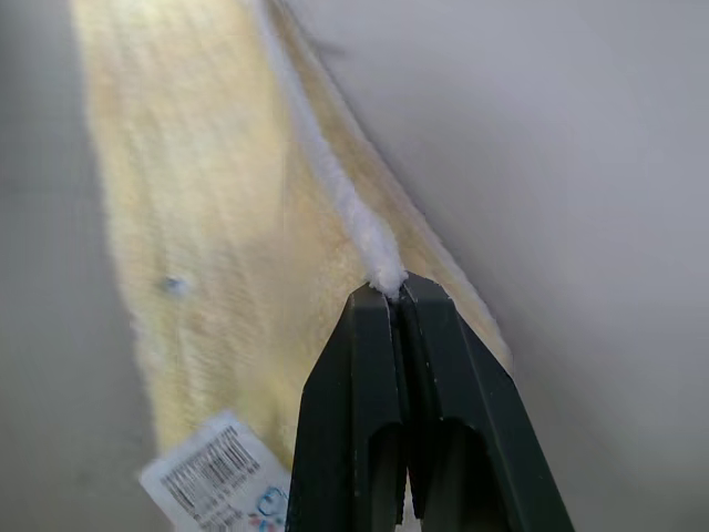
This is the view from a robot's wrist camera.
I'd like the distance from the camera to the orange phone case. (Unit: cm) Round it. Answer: I don't see the orange phone case anywhere in the frame.
Find the depth of the white label. (Unit: cm) Round it. Answer: I'd say 13 cm.
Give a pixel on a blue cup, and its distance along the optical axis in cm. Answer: I don't see a blue cup.
